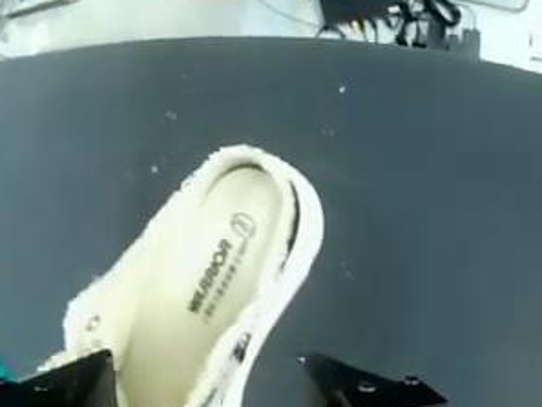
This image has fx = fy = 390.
Seen from the camera, the point at (10, 192) lies at a depth of 346 mm.
Of the point at (26, 276) and the point at (61, 33), the one sitting further away is the point at (61, 33).
The point at (81, 280) has a depth from the camera of 293 mm.
